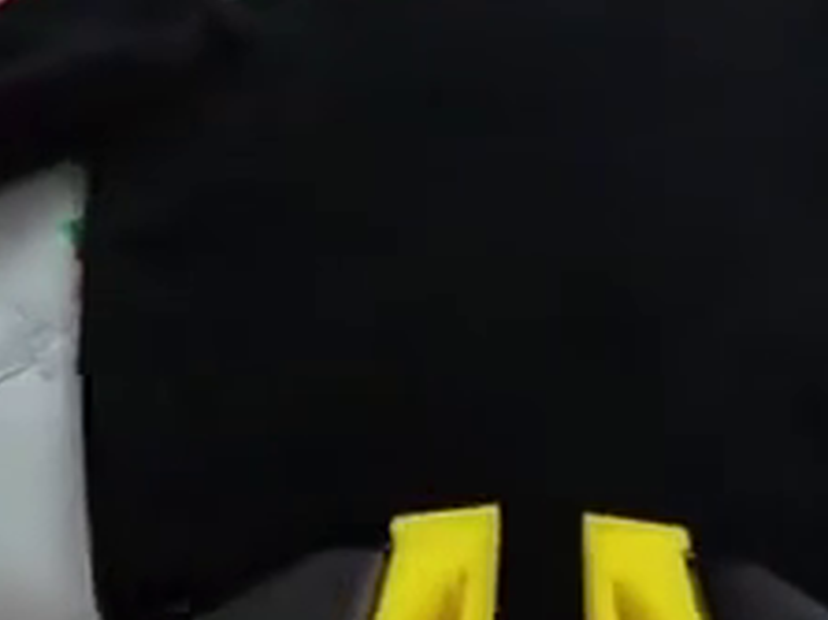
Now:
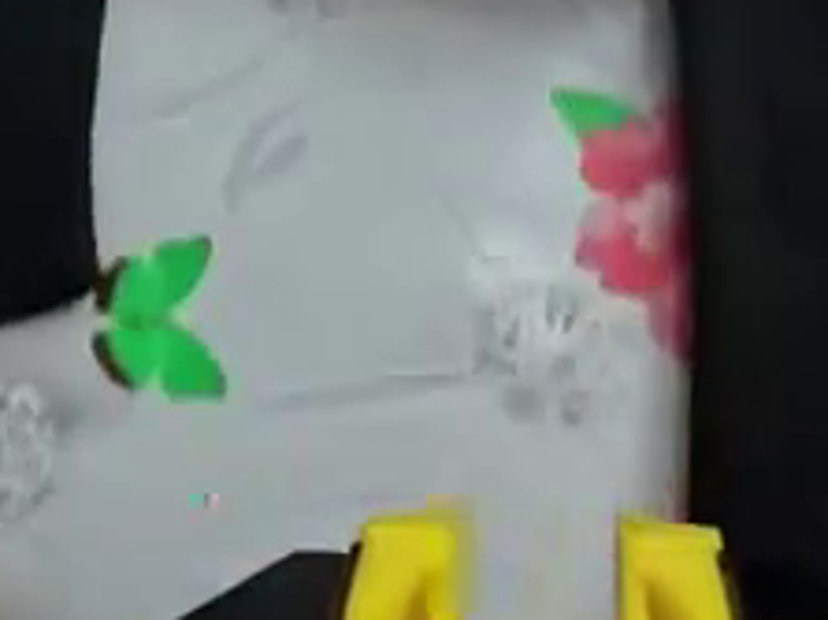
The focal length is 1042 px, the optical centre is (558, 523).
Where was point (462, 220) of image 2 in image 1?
[11, 304]
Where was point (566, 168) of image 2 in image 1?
[63, 259]
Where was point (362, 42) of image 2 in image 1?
out of view
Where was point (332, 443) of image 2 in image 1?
out of view
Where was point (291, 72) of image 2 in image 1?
out of view
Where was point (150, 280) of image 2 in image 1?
out of view
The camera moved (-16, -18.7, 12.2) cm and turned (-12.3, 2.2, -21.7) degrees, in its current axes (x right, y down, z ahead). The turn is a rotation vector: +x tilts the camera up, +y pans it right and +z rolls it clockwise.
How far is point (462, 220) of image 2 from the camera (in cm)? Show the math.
Match in image 1: (11, 304)
Lens distortion: too large to triangulate
Estimated depth ≈ 23.8 cm
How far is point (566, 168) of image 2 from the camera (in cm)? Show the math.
Match in image 1: (63, 259)
Lens distortion: too large to triangulate
Estimated depth ≈ 24.8 cm
